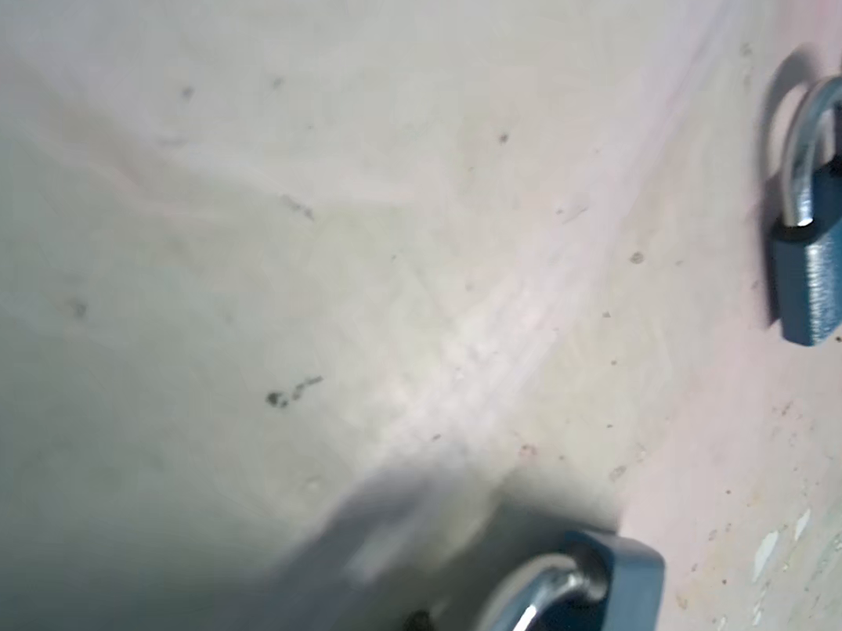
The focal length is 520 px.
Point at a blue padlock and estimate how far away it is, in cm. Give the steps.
Position in the image: (821, 235)
Edge pixels: (817, 343), (828, 77)
Size in the image = √((828 − 817)² + (343 − 77)²) = 266 px
True size ≈ 6.5 cm
Depth = focal length × true size / size in the image = 520 × 6.5 / 266 = 12.7 cm
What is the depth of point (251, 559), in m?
0.07
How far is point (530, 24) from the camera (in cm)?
7.7
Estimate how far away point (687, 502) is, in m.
0.15
